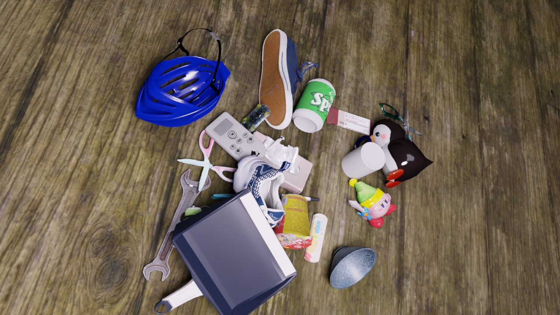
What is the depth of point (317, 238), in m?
1.017
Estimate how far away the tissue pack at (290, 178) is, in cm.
102.5
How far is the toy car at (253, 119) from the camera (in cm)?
104.3
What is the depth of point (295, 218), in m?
0.927
